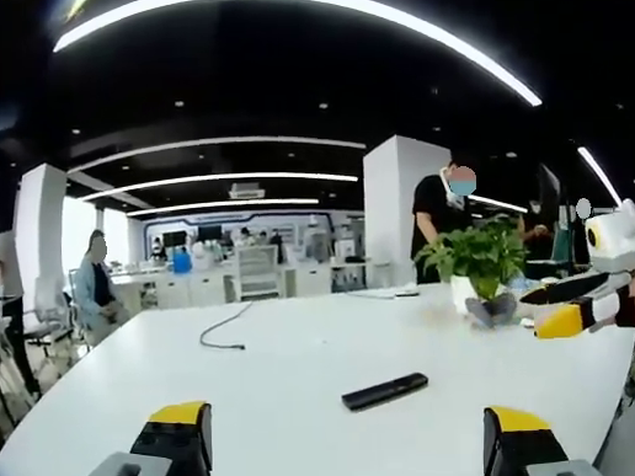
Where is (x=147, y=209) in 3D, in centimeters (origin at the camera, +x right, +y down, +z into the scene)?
(-367.8, -75.6, 472.8)

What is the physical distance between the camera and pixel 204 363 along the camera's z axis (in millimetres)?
486

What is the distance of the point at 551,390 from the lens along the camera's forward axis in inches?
9.35

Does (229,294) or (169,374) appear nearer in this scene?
(169,374)

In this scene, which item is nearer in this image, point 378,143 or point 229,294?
point 229,294

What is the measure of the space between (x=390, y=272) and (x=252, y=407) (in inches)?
124.12

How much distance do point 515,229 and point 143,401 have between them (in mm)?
1084

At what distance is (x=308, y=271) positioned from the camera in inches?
111.33

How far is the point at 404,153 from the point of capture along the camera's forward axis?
10.626 ft

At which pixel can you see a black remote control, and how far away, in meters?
(385, 391), 0.339 meters

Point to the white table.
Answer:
(276, 343)

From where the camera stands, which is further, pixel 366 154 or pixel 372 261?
pixel 366 154

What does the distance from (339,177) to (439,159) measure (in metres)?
2.084

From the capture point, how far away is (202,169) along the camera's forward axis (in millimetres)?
4190

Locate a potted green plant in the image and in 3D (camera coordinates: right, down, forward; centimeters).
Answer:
(480, 263), at (48.0, 6.3, 66.1)

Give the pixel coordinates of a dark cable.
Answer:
(203, 335)

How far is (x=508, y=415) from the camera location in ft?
0.216

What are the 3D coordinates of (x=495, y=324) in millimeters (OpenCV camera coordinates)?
(516, 236, 598)

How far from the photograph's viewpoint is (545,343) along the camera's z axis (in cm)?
40.5

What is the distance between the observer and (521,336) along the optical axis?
48.0 cm

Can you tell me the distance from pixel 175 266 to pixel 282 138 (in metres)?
2.159
